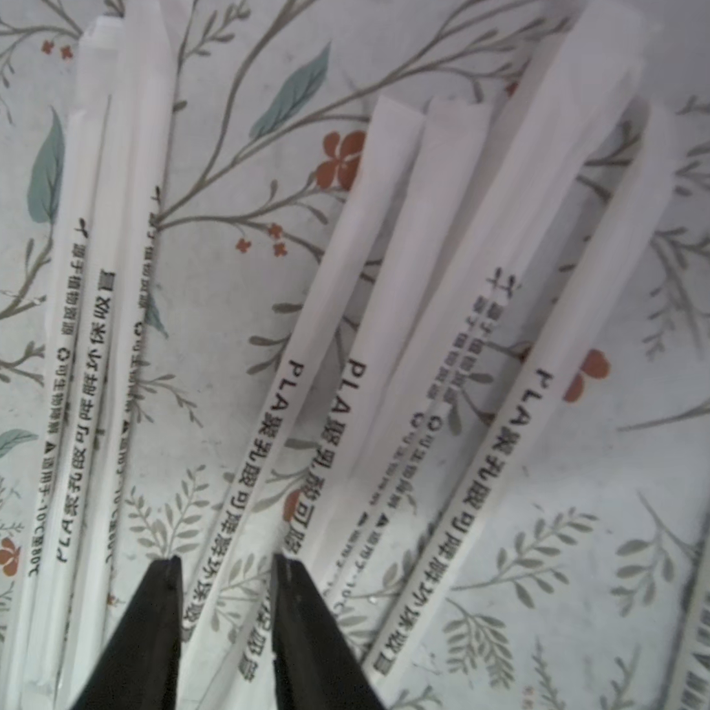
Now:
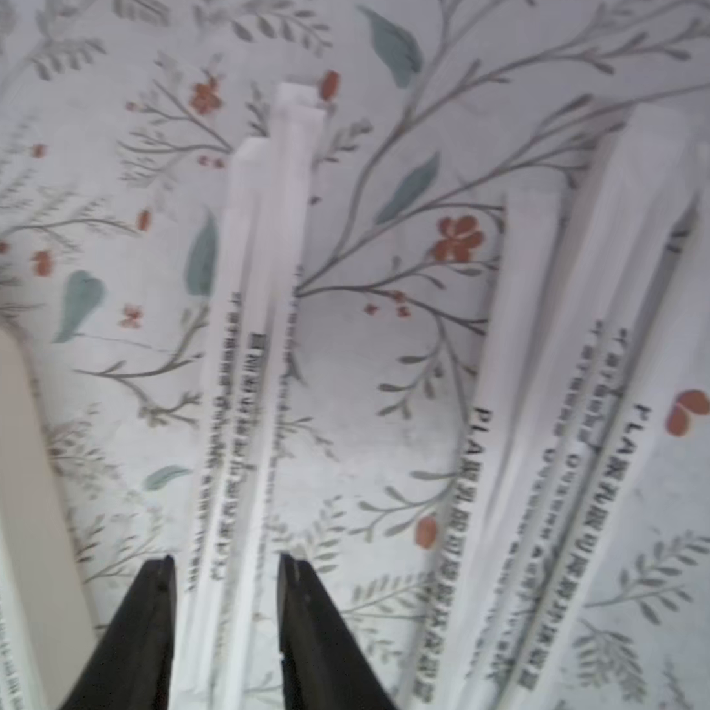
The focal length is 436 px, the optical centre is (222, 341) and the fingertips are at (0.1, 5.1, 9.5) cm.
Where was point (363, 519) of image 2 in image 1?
[228, 493]
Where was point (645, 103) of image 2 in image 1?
out of view
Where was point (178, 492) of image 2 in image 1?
[22, 461]
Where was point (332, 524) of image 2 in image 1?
[194, 497]
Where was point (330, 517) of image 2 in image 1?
[193, 490]
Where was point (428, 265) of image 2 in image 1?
[310, 192]
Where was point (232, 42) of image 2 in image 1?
out of view
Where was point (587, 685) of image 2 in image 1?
[455, 671]
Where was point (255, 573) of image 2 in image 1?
[106, 553]
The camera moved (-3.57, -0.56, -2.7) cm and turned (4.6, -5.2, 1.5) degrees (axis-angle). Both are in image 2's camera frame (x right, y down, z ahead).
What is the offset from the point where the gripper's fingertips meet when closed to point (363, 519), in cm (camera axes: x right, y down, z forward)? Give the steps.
Same point in image 1: (228, 493)
Lens distortion: small
Corrected for the turn = (228, 493) rotated by (-4.6, 5.2, -1.5) degrees = (273, 534)
Parallax in x = 273 - 363 = -90 px
Pixels from centre = 273 - 222 = 51 px
Depth = (focal length × move right - pixels from centre × move ahead) / parallax = (436 × (-3.57) - 51 × (-2.7)) / (-90) = (-1556.52 - (-137.7)) / (-90) = -1418.82 / (-90) = 15.8 cm
Right of the camera ≈ 5.1 cm
Down from the camera ≈ 6.0 cm
From the fingertips = (right, down, depth) - fingertips = (5.1, 6.0, 15.8) - (0.1, 5.1, 9.5) = (5.0, 0.9, 6.3) cm
Between the fingers? no
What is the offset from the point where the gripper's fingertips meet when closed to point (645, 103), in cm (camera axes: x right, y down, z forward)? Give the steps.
Same point in image 1: out of view, so can't triangulate
Depth ≈ 13.0 cm
Right of the camera ≈ 12.7 cm
Down from the camera ≈ -6.7 cm
From the fingertips = (right, down, depth) - fingertips = (12.7, -6.7, 13.0) - (0.1, 5.1, 9.5) = (12.6, -11.8, 3.5) cm
Between the fingers? no
